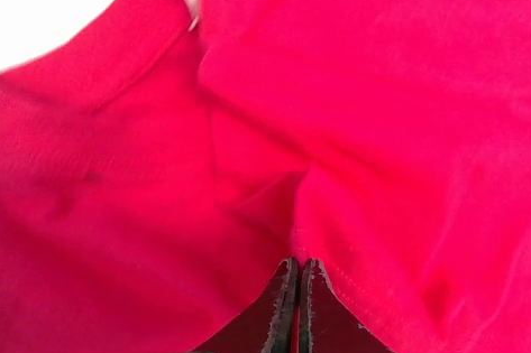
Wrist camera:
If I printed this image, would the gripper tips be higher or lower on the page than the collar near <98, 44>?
lower
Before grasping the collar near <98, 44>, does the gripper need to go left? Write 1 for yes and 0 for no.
1
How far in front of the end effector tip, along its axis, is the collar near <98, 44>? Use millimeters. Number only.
75
